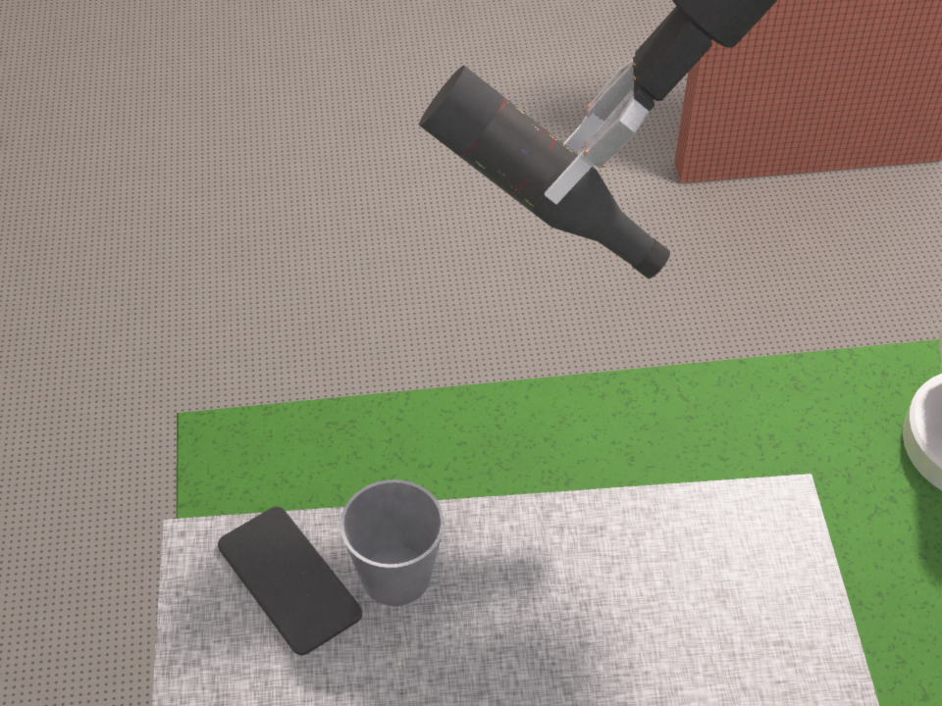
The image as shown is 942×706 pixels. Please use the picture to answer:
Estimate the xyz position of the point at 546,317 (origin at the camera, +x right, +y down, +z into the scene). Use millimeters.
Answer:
(127, -60, 2387)

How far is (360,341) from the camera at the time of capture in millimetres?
2351

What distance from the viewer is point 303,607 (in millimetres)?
1219

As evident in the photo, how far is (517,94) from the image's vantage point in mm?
2757

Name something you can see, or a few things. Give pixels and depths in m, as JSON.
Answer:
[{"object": "cup", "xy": [392, 537], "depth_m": 1.256}, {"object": "bottle", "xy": [534, 168], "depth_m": 1.126}]

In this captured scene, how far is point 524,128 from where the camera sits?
1.124 meters

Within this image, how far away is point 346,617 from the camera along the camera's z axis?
3.981 ft

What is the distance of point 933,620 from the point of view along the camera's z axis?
1.224 metres

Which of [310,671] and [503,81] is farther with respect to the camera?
[503,81]

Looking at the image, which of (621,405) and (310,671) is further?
(621,405)

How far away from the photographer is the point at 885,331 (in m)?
2.369

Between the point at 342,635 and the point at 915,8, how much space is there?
5.371ft

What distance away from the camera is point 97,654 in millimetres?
1981

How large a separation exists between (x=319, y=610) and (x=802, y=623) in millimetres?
416

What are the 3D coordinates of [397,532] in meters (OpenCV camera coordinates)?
(-0.065, 0.159, 1.252)

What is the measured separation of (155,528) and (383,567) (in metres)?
1.043

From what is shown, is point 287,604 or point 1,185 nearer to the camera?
point 287,604

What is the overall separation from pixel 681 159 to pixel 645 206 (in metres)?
0.110
